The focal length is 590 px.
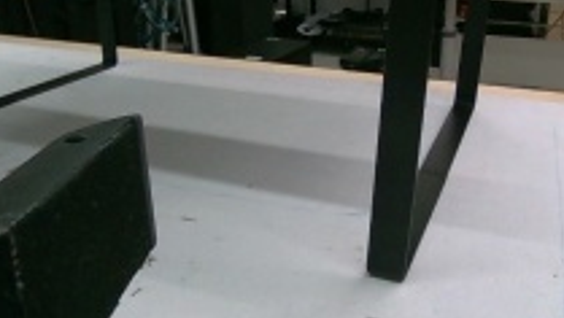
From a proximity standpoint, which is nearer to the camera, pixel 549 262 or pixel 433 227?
pixel 549 262

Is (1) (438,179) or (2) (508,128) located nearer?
(1) (438,179)

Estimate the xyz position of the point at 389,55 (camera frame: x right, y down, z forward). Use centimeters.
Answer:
(3.6, -3.4, 18.8)

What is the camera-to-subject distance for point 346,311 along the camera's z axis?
209mm

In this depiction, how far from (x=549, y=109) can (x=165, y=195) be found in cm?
26.1

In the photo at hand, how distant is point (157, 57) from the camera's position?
0.530 meters

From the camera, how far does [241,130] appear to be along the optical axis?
366 millimetres

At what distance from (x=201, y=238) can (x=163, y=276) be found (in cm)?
2.8

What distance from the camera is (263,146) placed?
34.5 centimetres

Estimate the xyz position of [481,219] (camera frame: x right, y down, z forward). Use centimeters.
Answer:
(9.1, 2.8, 25.9)

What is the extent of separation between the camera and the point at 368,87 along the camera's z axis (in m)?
0.436

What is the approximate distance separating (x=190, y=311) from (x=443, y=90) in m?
0.281

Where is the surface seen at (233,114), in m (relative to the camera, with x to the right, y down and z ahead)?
(-0.030, -0.030, 0.393)

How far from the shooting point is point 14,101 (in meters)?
0.430

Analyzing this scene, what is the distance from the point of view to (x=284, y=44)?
1.884 metres

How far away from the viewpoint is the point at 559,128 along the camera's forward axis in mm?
354

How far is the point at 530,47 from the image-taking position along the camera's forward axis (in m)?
1.611

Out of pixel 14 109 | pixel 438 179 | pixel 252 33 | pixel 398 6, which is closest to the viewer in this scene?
pixel 398 6

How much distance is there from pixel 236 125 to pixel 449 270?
7.38 inches

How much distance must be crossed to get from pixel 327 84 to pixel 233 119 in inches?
3.79

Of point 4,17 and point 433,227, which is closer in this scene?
point 433,227

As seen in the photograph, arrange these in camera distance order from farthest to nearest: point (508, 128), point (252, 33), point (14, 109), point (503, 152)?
point (252, 33), point (14, 109), point (508, 128), point (503, 152)

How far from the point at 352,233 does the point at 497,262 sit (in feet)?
0.203
